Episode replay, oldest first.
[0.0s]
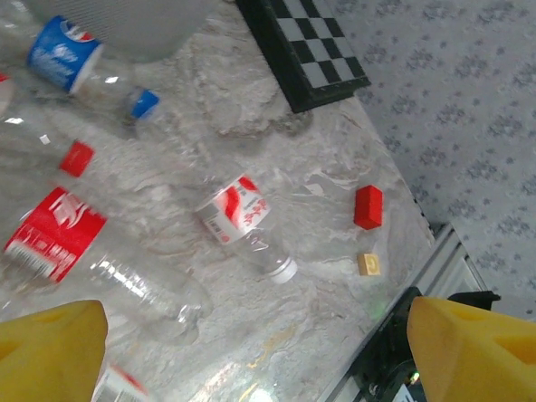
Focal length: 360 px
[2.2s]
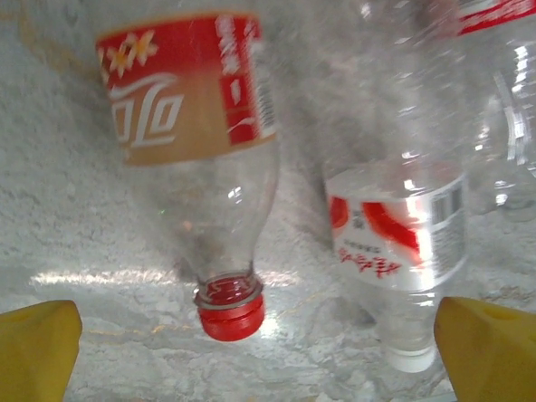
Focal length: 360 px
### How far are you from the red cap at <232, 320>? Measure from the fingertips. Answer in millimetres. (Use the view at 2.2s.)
Around 62 mm, I'd say.

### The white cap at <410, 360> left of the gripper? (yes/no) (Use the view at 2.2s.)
No.

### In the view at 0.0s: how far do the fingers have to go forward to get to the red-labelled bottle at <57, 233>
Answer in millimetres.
Looks like 142 mm.

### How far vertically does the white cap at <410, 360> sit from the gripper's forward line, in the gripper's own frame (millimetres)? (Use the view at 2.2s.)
Shift 109 mm down to line up.

